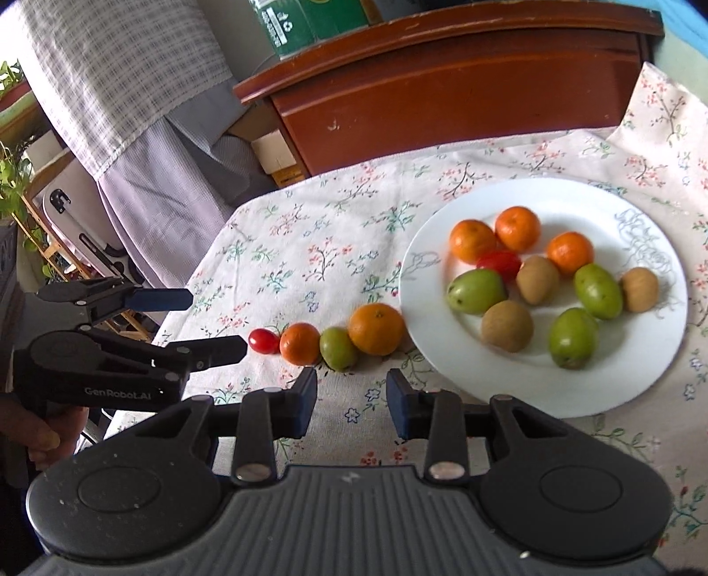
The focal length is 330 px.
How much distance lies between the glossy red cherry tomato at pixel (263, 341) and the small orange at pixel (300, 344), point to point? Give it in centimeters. 4.2cm
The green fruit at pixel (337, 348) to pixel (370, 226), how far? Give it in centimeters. 14.3cm
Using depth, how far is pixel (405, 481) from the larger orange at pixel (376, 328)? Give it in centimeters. 14.1cm
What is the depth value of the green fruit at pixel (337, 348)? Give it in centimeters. 20.6cm
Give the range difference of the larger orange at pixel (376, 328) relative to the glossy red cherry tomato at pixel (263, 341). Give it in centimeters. -5.0cm
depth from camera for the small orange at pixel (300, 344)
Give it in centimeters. 21.7cm
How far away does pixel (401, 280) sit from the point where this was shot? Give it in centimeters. 22.3cm
